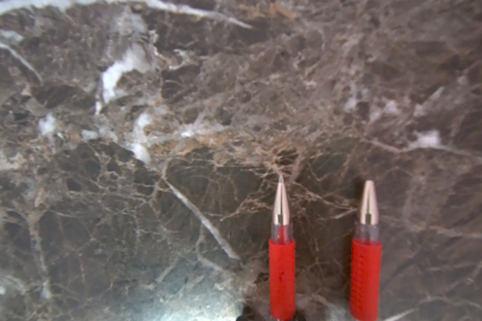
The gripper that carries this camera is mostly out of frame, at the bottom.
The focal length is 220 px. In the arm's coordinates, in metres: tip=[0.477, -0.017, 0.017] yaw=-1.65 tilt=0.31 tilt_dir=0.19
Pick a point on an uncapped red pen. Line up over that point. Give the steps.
Uncapped red pen: at (281, 276)
Where the gripper would land: (266, 304)
Gap right in the picture: about 0.007 m
Gap up in the picture: about 0.018 m
Picture right, in the arm's axes = (cos(yaw), sin(yaw)) = (cos(-1.65), sin(-1.65)) = (-0.079, -0.997)
Picture up, in the arm's axes = (-sin(yaw), cos(yaw)) = (0.997, -0.079)
Move = gap right * picture right + gap up * picture up = 0.007 * (-0.079, -0.997) + 0.018 * (0.997, -0.079) = (0.017, -0.008) m
New position = tip + move = (0.477, -0.017) + (0.017, -0.008) = (0.494, -0.025) m
Length of the move = sqrt(0.017^2 + (-0.008)^2) = 0.019 m
Lined up to begin with (within 0.02 m)? 0.019 < 0.02, so yes
